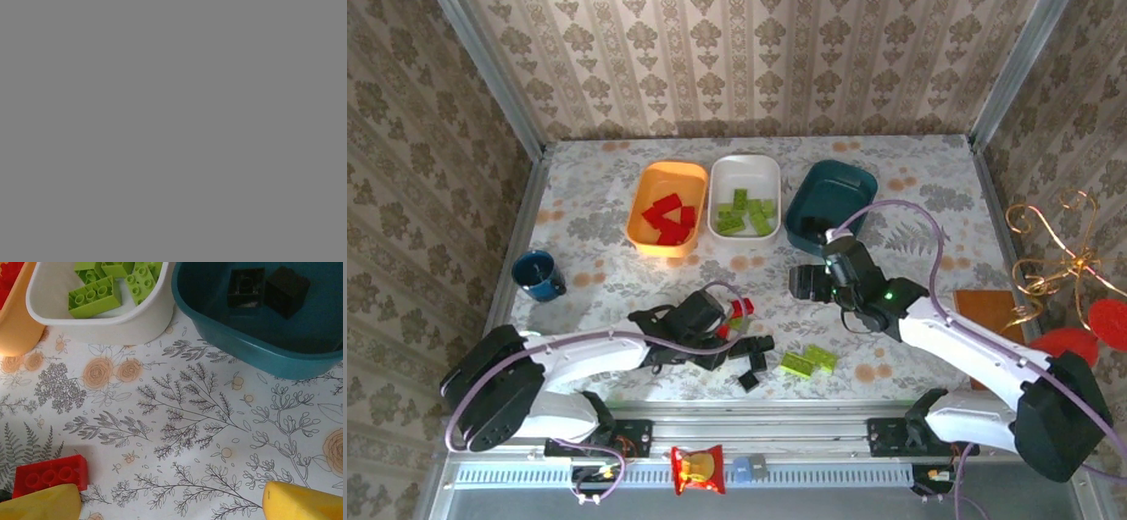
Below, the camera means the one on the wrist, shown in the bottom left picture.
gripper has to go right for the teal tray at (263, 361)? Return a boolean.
true

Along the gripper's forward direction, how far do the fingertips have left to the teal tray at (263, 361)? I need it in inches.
4.5 inches

